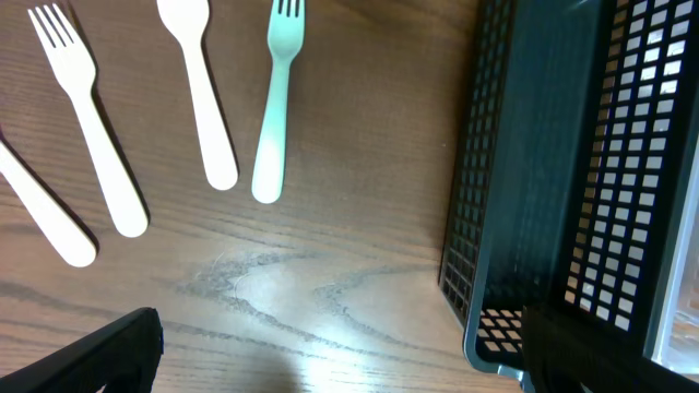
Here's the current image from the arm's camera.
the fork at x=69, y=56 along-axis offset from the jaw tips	0.188m
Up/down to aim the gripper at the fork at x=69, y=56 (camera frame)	up
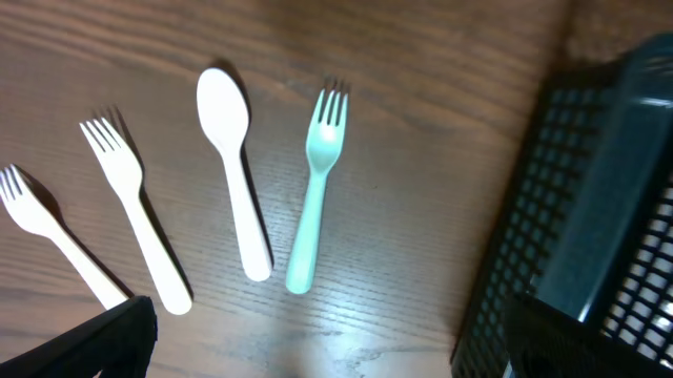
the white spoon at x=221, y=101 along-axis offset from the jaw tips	0.160m
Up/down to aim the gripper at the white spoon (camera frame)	up
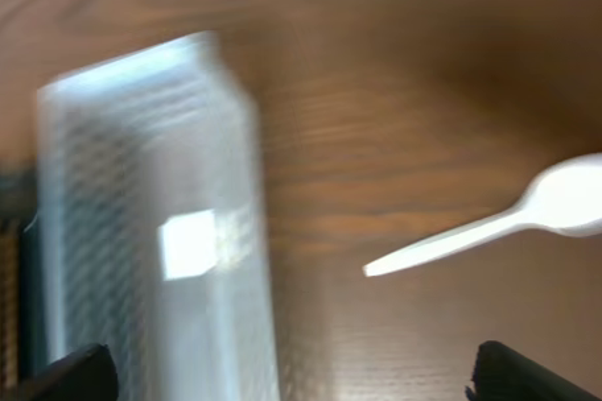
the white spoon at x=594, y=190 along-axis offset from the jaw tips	0.164m
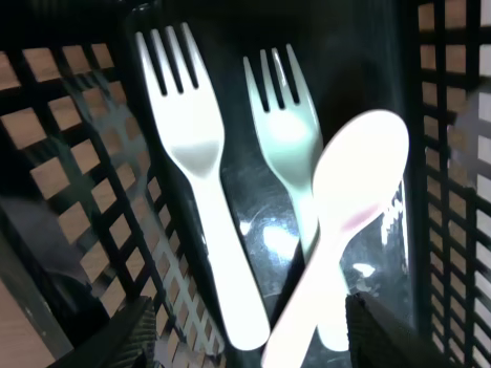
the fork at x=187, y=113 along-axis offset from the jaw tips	0.065m
